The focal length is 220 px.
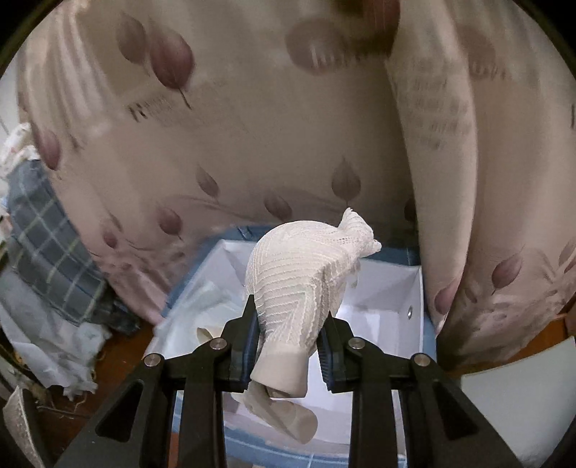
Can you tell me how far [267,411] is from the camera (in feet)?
0.309

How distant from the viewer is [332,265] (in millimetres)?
100

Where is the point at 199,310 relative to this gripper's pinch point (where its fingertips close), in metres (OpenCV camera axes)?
(-0.117, 0.049, 0.133)

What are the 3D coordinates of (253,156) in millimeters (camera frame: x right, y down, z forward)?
(-60, -155, 359)

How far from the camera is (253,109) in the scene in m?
0.287

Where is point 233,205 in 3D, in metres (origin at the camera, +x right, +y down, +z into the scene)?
(-0.121, -0.090, 0.478)

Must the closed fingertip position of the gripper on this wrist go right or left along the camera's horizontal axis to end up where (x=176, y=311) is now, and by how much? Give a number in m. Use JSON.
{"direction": "left", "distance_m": 0.142}

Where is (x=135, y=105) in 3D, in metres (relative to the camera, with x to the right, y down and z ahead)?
(-0.300, -0.276, 0.290)

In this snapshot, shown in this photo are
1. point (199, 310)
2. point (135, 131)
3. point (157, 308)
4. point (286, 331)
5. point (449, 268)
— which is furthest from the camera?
point (157, 308)

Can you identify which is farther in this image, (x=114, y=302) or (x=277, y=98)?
(x=114, y=302)

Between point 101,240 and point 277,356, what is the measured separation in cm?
75.3

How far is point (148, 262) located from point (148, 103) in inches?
17.30

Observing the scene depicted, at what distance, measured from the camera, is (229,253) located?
336 millimetres

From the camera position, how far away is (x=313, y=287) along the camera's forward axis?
0.095 m

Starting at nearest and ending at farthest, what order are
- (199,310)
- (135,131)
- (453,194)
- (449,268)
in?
(453,194) → (449,268) → (199,310) → (135,131)

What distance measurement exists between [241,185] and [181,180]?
5.89 inches

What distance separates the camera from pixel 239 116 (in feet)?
0.991

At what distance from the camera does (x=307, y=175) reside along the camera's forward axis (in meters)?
0.358

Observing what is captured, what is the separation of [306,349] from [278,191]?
1.166ft

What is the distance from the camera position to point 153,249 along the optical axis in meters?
0.524

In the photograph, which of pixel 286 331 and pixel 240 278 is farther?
pixel 240 278

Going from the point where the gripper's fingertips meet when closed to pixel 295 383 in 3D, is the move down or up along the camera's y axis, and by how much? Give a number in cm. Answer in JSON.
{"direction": "down", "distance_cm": 2.1}

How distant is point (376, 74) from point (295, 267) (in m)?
0.267

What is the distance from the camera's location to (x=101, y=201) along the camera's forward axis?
420 millimetres

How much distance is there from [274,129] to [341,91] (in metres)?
0.120

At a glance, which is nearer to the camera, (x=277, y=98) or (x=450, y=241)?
(x=450, y=241)

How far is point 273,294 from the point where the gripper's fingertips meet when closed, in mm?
33
